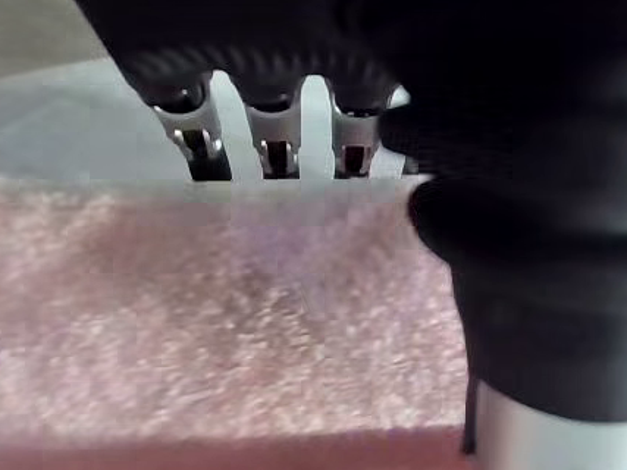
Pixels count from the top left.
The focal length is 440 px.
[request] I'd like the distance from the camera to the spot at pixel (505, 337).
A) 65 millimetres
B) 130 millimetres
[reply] A)
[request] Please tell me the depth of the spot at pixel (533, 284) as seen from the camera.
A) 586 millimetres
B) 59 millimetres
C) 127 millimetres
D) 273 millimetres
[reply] B)
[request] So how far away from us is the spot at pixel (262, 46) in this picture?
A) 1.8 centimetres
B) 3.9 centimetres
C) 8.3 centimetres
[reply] C)
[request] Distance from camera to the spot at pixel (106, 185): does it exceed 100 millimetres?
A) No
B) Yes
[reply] B)
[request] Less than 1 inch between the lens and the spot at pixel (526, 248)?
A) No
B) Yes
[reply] A)
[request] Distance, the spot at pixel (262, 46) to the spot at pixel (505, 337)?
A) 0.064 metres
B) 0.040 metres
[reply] A)
